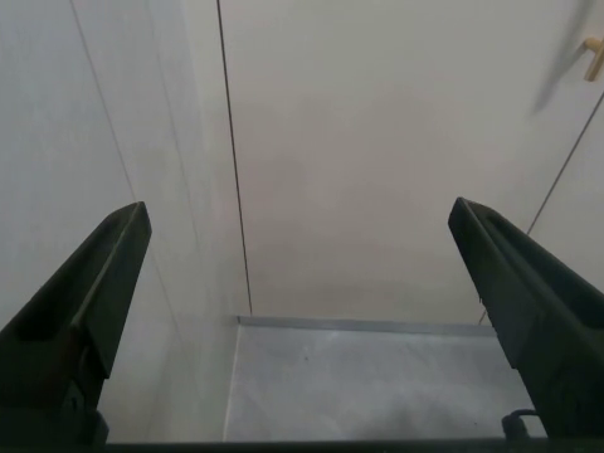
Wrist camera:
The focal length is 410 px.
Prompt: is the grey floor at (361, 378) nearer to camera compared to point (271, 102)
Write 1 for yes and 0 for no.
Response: 0

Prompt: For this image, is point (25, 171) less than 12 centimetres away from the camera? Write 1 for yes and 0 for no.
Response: 0

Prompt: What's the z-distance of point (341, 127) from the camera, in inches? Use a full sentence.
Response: Point (341, 127) is at a depth of 18.9 inches.

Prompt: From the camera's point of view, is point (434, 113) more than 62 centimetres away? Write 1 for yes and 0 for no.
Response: 0

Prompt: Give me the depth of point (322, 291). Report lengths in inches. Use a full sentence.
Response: The distance from the camera to point (322, 291) is 27.1 inches.

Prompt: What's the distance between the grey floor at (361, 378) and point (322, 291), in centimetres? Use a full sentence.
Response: The direct distance between the grey floor at (361, 378) and point (322, 291) works out to 18.2 centimetres.

